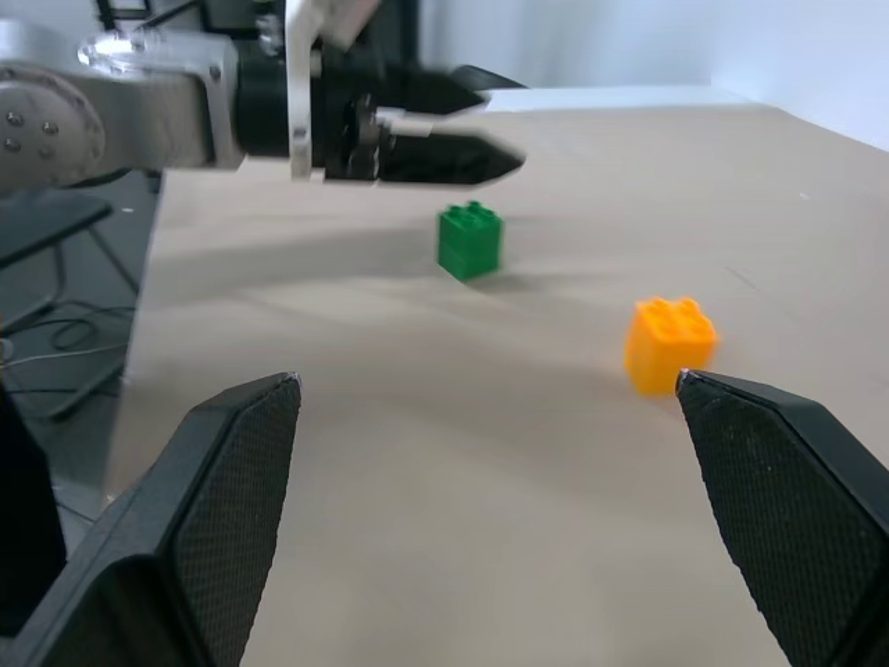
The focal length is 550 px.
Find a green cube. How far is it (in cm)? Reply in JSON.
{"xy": [470, 229], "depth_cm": 32.9}
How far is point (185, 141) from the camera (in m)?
0.256
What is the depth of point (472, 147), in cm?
30.2
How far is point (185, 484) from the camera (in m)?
0.062
